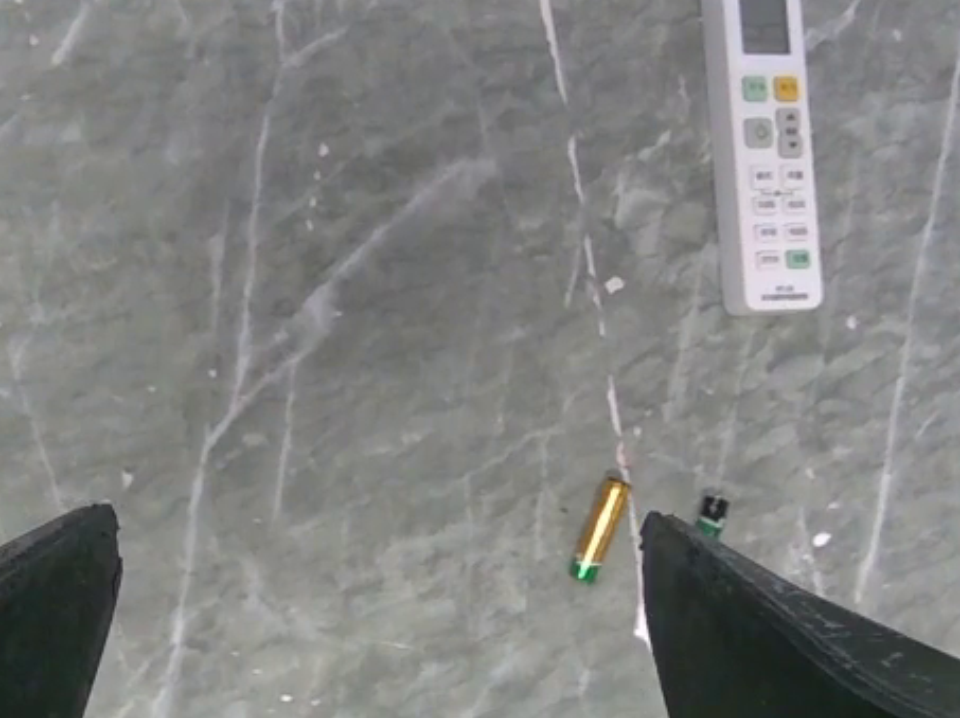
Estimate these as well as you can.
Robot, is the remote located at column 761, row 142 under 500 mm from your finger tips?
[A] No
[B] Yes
[B]
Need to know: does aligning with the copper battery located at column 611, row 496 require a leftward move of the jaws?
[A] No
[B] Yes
[A]
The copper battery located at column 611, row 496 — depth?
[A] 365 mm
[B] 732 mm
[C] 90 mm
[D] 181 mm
[A]
